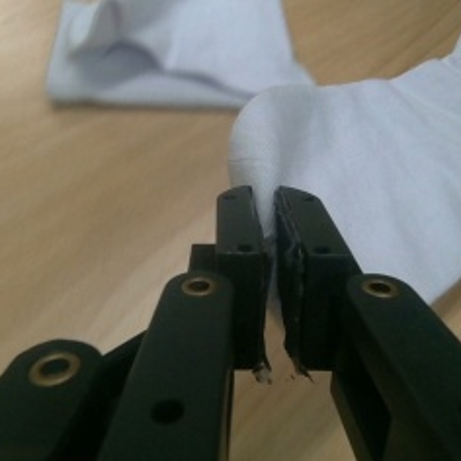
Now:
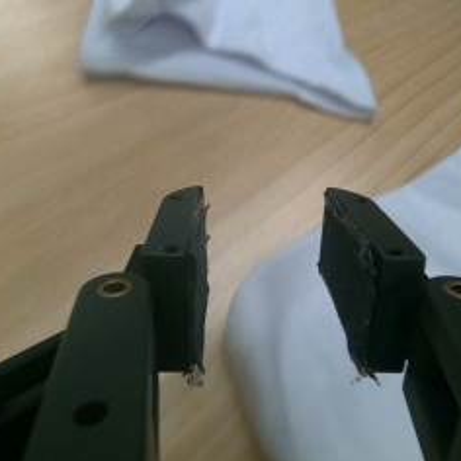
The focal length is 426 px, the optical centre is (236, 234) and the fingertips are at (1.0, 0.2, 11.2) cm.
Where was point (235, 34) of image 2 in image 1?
[190, 55]
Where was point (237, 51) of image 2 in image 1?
[192, 72]
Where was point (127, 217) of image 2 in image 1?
[96, 236]
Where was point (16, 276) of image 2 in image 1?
out of view
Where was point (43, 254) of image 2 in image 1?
[19, 275]
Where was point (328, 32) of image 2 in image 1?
[278, 46]
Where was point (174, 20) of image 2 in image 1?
[132, 46]
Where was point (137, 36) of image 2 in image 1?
[98, 63]
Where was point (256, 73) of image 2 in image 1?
[212, 91]
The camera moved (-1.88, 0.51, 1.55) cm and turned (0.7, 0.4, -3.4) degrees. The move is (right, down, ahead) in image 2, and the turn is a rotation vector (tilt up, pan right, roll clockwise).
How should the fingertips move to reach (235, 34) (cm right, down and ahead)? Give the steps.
In image 1: (190, 55)
Lens distortion: small
Corrected for the turn = (190, 55) rotated by (-0.7, -0.4, 3.4) degrees = (198, 58)
Shift in x = 198 - 235 = -37 px
Pixels from centre = 198 - 236 = -38 px
Depth = (focal length * move right - pixels from centre * move ahead) / shift = (426 * (-1.88) - (-38) * 1.55) / (-37) = (-800.88 - (-58.9)) / (-37) = -741.98 / (-37) = 20.1 cm
Right of the camera = (x - centre x) * depth / focal length = (235 - 236) * 20.1 / 426 = 0.0 cm
Down from the camera = (y - centre y) * depth / focal length = (34 - 234) * 20.1 / 426 = -9.4 cm
Offset = (right, down, depth) - fingertips = (0.0, -9.4, 20.1) - (1.0, 0.2, 11.2) = (-1.0, -9.6, 8.9) cm
Is that point where the fingertips would close? no
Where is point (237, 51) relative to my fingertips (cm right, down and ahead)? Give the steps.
In image 1: (192, 72)
Lens distortion: small
Corrected for the turn = (192, 72) rotated by (-0.7, -0.4, 3.4) degrees = (199, 75)
Shift in x = 199 - 237 = -38 px
Pixels from centre = 199 - 236 = -37 px
Depth = (focal length * move right - pixels from centre * move ahead) / shift = (426 * (-1.88) - (-37) * 1.55) / (-38) = (-800.88 - (-57.35)) / (-38) = -743.53 / (-38) = 19.6 cm
Right of the camera = (x - centre x) * depth / focal length = (237 - 236) * 19.6 / 426 = 0.0 cm
Down from the camera = (y - centre y) * depth / focal length = (51 - 234) * 19.6 / 426 = -8.4 cm
Offset = (right, down, depth) - fingertips = (0.0, -8.4, 19.6) - (1.0, 0.2, 11.2) = (-1.0, -8.6, 8.4) cm
Is that point where the fingertips would close? no
